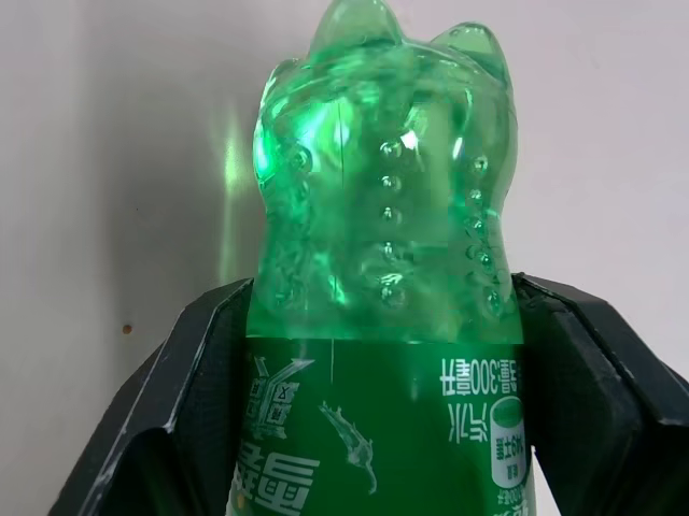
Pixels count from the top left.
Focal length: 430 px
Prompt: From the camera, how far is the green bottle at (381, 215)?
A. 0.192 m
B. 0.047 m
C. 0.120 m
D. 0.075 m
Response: D

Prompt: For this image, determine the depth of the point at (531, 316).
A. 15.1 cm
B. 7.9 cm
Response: B

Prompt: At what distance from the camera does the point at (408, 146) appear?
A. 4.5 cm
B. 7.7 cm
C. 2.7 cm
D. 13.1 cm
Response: B

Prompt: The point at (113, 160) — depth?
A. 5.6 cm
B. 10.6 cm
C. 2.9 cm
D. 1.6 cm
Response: B

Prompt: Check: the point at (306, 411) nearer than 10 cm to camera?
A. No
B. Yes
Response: B

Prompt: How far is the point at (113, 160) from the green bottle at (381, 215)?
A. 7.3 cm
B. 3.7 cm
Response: A

